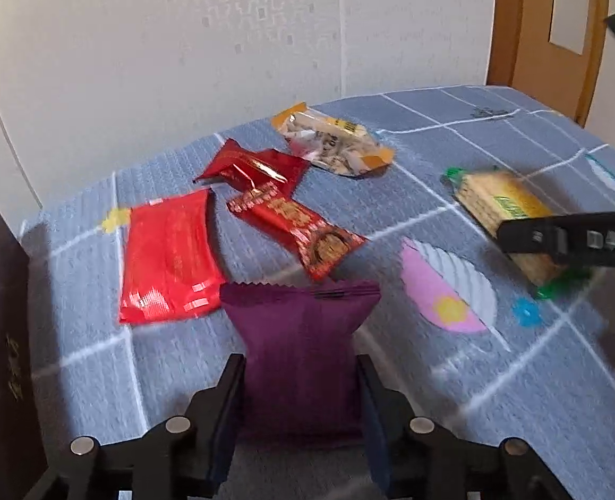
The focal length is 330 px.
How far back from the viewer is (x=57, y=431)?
10.1 centimetres

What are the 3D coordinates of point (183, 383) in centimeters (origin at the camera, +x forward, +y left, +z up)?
(12.3, 5.3, -5.7)

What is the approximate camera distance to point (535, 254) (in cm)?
14.8

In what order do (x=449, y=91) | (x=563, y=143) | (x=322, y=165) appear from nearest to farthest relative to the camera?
(x=322, y=165) → (x=563, y=143) → (x=449, y=91)

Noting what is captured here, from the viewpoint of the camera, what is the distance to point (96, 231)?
0.664 ft

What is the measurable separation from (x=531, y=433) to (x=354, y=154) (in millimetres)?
192

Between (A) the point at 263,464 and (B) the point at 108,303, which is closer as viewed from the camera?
(A) the point at 263,464

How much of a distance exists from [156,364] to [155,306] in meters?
0.03

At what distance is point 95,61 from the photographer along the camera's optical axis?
0.23 meters

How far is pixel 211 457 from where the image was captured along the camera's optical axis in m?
0.06

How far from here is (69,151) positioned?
0.854 feet

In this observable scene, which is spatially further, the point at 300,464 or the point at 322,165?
the point at 322,165

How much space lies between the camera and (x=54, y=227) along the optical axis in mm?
215

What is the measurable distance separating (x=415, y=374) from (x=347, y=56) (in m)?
0.39

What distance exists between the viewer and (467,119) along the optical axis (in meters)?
0.32

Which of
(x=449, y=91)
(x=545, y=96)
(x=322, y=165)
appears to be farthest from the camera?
(x=545, y=96)

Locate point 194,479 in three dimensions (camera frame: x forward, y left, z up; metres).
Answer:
(0.056, 0.025, -0.051)

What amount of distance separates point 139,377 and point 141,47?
0.30 meters

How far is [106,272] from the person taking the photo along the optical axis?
173 mm

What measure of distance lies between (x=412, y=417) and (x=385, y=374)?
49 millimetres

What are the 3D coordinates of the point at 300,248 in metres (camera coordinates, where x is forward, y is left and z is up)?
(0.162, 0.004, 0.001)

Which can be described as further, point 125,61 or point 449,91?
point 449,91

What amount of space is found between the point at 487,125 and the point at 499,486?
1.204 ft
